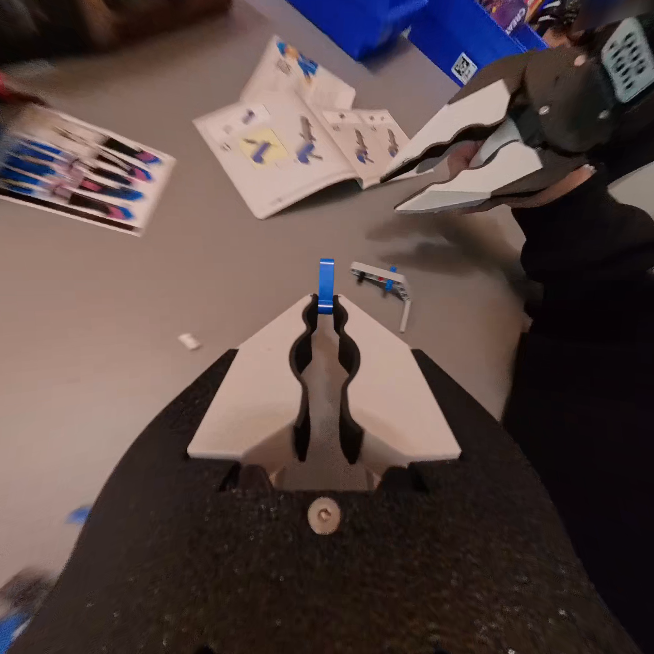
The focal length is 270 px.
Operator: What's the depth to the spot at pixel (621,266)?
Options: 13.9 centimeters | 24.9 centimeters
Robot: 24.9 centimeters
Operator: Depth to the spot at pixel (124,233), please.
Options: 17.6 centimeters | 36.2 centimeters | 153.8 centimeters | 74.6 centimeters
Robot: 17.6 centimeters
Operator: Say which is nearer to the lens: the spot at pixel (252,190) or the spot at pixel (62,211).
Options: the spot at pixel (62,211) | the spot at pixel (252,190)
Robot: the spot at pixel (62,211)
Operator: Which is nearer to the camera, would you say: the spot at pixel (241,472) or the spot at pixel (69,45)?
Options: the spot at pixel (241,472) | the spot at pixel (69,45)
Robot: the spot at pixel (241,472)
